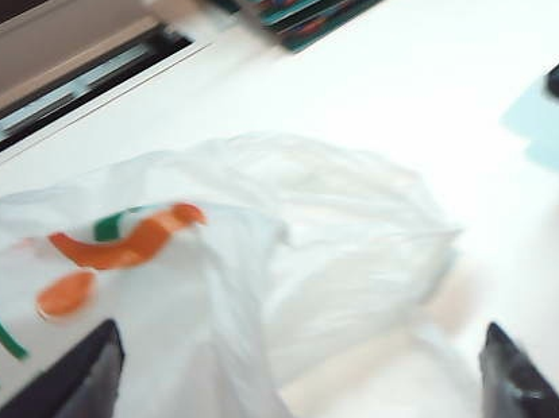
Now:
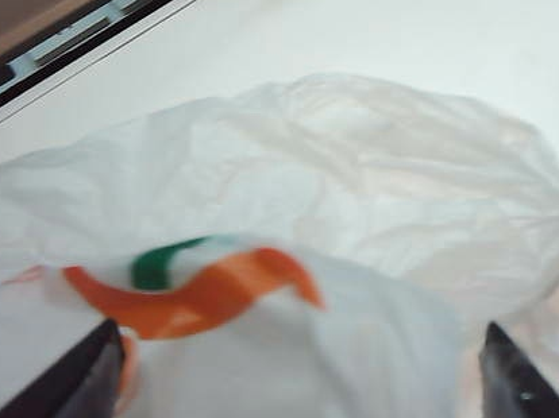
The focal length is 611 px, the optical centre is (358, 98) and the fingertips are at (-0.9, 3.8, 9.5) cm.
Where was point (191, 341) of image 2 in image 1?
[132, 269]
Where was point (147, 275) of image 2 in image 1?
[105, 231]
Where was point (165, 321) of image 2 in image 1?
[116, 259]
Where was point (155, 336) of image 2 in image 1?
[109, 268]
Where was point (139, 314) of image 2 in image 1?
[99, 258]
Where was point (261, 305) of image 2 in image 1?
[176, 238]
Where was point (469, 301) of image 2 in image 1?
[357, 298]
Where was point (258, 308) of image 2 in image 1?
[174, 240]
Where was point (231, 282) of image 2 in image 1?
[157, 226]
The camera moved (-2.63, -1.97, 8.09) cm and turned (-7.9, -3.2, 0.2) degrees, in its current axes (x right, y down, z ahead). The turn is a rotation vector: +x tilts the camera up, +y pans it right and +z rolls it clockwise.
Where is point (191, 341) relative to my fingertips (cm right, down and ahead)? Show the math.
Same point in image 1: (132, 269)
Lens distortion: small
Corrected for the turn = (132, 269) rotated by (7.9, 3.2, -0.2) degrees = (176, 179)
Shift in y = 179 - 341 = -162 px
Pixels from centre = 179 - 98 = 81 px
Depth = (focal length * move down - pixels from centre * move ahead) / shift = (611 * (-1.97) - 81 * 8.09) / (-162) = (-1203.67 - 655.29) / (-162) = -1858.96 / (-162) = 11.5 cm
Right of the camera = (x - centre x) * depth / focal length = (191 - 358) * 11.5 / 611 = -3.1 cm
Down from the camera = (y - centre y) * depth / focal length = (341 - 98) * 11.5 / 611 = 4.6 cm
From the fingertips = (right, down, depth) - fingertips = (-3.1, 4.6, 11.5) - (-0.9, 3.8, 9.5) = (-2.2, 0.8, 2.0) cm
Between the fingers? maybe
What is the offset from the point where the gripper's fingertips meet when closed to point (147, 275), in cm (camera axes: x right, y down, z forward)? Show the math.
Same point in image 1: (105, 231)
Lens distortion: small
Corrected for the turn = (105, 231) rotated by (7.9, 3.2, -0.2) degrees = (149, 144)
Shift in y = 144 - 275 = -131 px
Pixels from centre = 144 - 98 = 46 px
Depth = (focal length * move down - pixels from centre * move ahead) / shift = (611 * (-1.97) - 46 * 8.09) / (-131) = (-1203.67 - 372.14) / (-131) = -1575.81 / (-131) = 12.0 cm
Right of the camera = (x - centre x) * depth / focal length = (147 - 358) * 12.0 / 611 = -4.1 cm
Down from the camera = (y - centre y) * depth / focal length = (275 - 98) * 12.0 / 611 = 3.5 cm
From the fingertips = (right, down, depth) - fingertips = (-4.1, 3.5, 12.0) - (-0.9, 3.8, 9.5) = (-3.2, -0.3, 2.5) cm
Between the fingers? no
